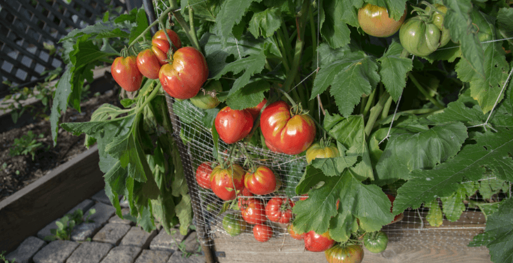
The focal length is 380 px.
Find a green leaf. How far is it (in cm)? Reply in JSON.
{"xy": [418, 151], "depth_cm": 63.1}
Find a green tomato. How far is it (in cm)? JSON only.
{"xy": [419, 37], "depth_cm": 53.2}
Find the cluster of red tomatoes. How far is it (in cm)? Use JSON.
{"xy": [163, 66], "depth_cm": 62.7}
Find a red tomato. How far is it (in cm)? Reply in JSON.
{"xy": [286, 129], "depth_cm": 65.3}
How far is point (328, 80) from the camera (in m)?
0.594
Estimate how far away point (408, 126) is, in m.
0.694
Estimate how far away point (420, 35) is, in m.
0.531
